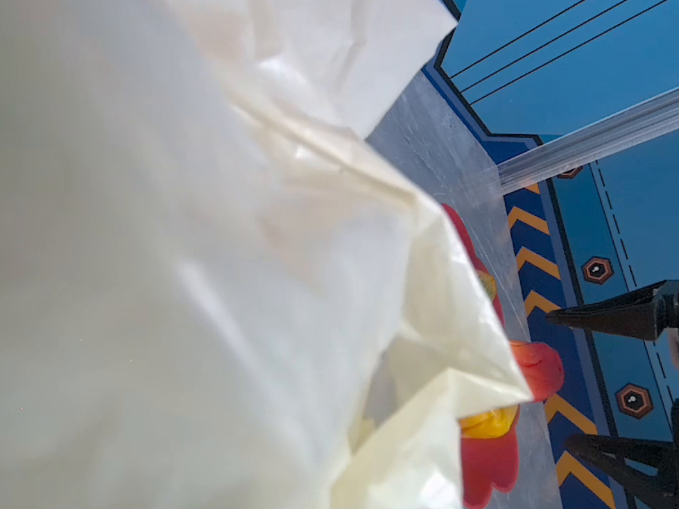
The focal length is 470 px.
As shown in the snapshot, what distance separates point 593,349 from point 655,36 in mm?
444

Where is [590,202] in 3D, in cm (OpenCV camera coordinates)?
(43.7, -8.7, 85.3)

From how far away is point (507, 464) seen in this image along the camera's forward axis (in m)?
0.430

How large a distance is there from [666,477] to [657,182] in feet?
2.055

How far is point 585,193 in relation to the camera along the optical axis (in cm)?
86.5

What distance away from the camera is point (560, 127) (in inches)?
34.17

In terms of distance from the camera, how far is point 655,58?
741mm

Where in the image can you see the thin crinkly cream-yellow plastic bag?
[20,270]

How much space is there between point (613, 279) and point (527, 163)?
25.4 cm

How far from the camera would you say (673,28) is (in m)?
0.697

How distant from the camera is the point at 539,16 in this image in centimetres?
67.1

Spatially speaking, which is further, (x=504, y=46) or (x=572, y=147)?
(x=572, y=147)

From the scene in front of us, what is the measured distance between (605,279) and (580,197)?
0.151 metres

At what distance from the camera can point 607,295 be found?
0.786 meters

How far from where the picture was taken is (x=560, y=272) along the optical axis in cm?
84.2

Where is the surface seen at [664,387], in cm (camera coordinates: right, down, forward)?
(45.7, 17.6, 70.0)

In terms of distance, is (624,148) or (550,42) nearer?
(550,42)

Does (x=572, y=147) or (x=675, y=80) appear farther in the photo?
(x=572, y=147)
